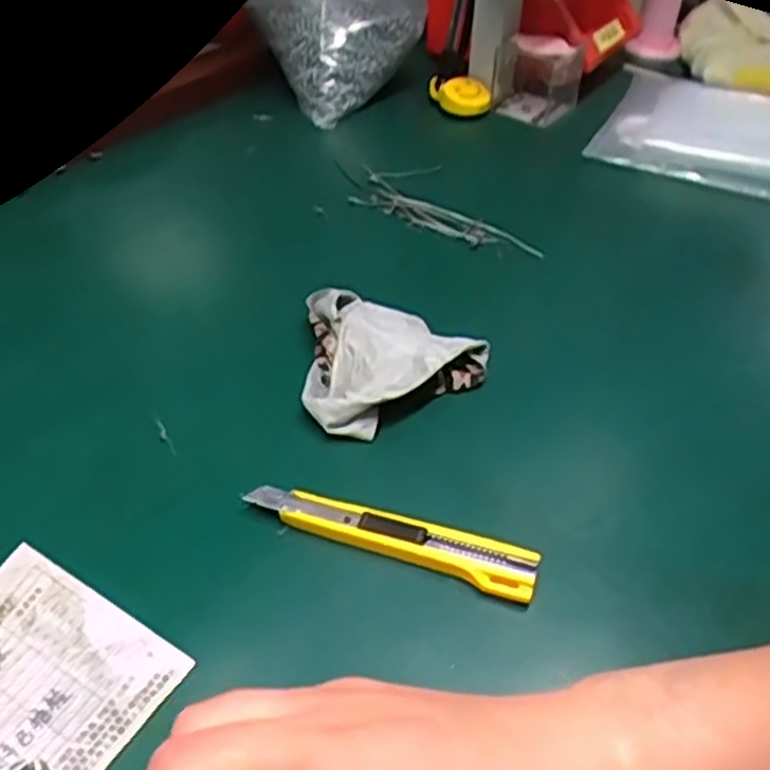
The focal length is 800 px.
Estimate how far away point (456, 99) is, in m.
0.681
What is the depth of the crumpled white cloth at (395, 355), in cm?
42.9
